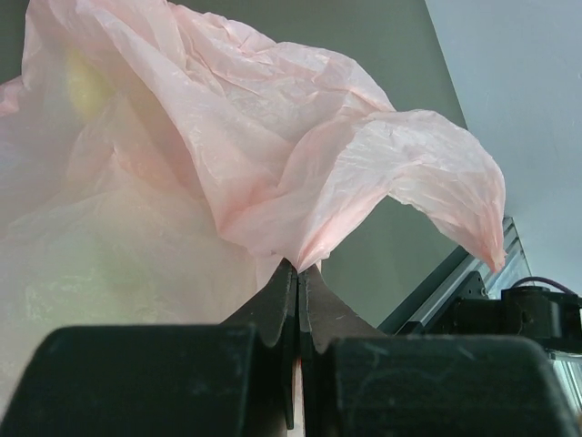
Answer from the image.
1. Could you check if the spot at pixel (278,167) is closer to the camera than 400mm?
Yes
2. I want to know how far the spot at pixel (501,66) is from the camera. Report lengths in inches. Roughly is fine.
25
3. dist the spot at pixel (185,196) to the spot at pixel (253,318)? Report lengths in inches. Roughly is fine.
9
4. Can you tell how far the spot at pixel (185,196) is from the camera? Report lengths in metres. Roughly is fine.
0.29
